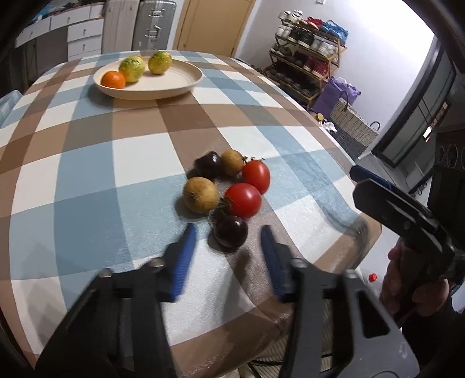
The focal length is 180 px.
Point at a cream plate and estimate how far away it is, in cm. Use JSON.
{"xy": [183, 76], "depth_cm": 30.2}
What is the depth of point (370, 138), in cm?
90.7
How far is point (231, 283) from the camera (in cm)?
11.5
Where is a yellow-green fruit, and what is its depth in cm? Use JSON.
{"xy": [160, 60], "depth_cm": 26.0}
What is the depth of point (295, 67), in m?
1.40
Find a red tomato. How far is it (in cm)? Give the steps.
Position in the image: (244, 197)
Edges: (237, 183), (251, 216)
Size in pixels = √((251 - 237)² + (216 - 183)²) = 36 px
Real size ≈ 2.9 cm
Depth = focal length · real size / size in pixels = 180 · 2.9 / 36 = 14.5 cm
